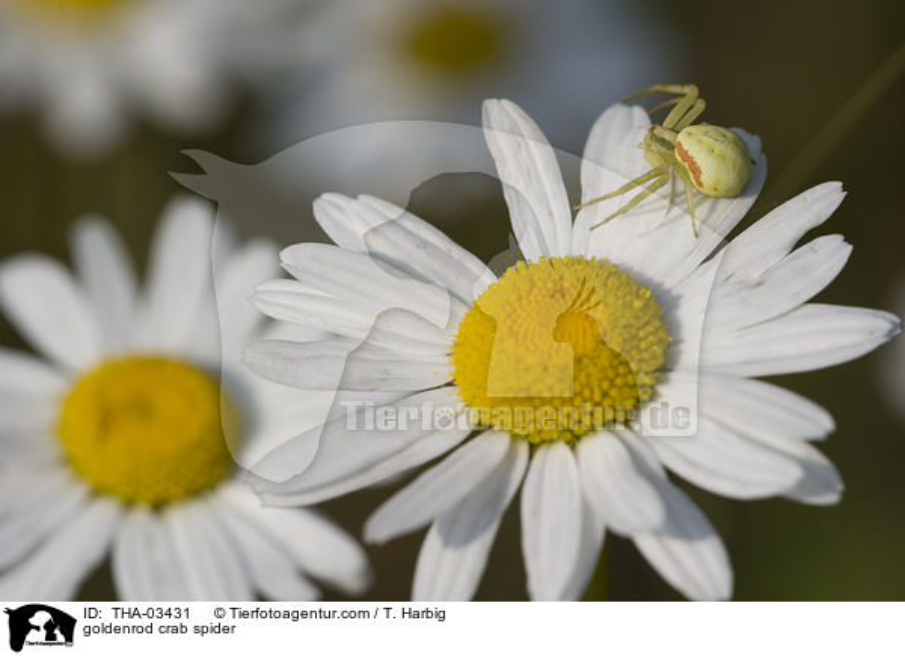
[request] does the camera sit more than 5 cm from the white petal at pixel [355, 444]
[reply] Yes
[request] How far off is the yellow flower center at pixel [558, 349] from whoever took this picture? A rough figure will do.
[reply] Roughly 12 cm
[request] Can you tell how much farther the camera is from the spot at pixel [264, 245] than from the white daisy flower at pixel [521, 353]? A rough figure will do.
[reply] Roughly 3 cm
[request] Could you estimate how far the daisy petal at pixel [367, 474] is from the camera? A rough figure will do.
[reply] Roughly 12 cm
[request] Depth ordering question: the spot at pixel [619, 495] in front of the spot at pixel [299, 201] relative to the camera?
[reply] Yes
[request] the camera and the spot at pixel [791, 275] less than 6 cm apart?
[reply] No
